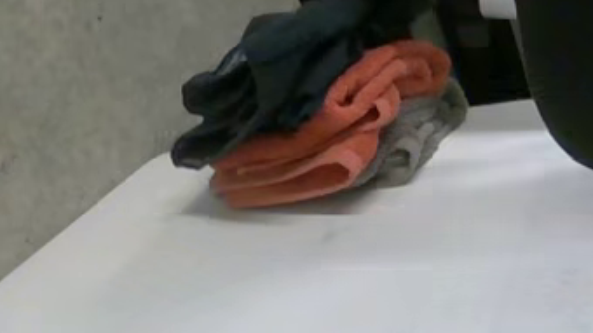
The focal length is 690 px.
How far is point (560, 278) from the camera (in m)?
0.41
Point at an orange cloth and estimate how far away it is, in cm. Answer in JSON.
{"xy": [316, 161], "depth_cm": 57.7}
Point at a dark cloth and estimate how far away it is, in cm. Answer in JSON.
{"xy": [269, 84], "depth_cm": 57.3}
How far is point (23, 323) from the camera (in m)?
0.63
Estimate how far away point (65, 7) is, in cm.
89.3
